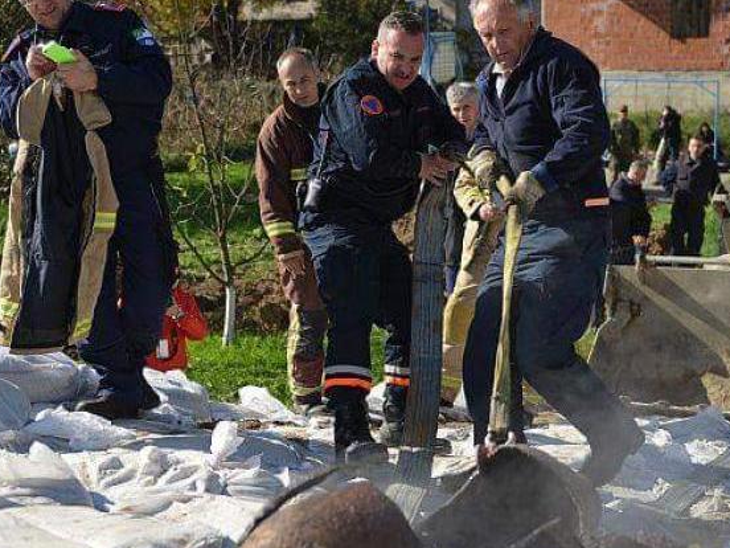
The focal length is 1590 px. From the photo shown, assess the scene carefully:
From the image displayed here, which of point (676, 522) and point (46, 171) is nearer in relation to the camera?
point (676, 522)

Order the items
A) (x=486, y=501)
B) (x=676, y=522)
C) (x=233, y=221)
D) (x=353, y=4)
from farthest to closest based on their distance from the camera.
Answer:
(x=353, y=4), (x=233, y=221), (x=676, y=522), (x=486, y=501)

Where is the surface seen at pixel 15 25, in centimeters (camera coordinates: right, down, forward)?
(-368, -261, 1667)

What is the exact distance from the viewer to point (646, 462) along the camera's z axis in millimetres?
5814

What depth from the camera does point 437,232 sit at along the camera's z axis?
19.1 ft

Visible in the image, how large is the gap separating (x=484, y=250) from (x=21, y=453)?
2.76 m

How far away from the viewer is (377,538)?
3.62 metres

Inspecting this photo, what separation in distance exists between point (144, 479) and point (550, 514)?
5.41 feet

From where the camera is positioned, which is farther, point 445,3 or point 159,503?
point 445,3

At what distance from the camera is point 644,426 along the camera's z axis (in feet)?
21.1

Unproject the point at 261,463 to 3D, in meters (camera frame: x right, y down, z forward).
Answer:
(-0.36, 0.66, 5.51)

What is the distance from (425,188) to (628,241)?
9.51 m

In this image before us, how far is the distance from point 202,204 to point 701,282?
9108 millimetres

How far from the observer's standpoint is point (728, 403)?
8.34 metres

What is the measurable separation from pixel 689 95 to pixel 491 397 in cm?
3146

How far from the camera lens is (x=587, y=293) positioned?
5552 millimetres

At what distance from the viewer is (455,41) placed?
32449 mm

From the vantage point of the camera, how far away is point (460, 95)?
7.42 m

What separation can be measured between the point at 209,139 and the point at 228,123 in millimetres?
962

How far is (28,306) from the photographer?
6104 millimetres

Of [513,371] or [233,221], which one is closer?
[513,371]

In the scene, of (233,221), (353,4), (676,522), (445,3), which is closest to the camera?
(676,522)

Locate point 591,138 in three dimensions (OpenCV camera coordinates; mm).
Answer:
(775, -463, 5421)
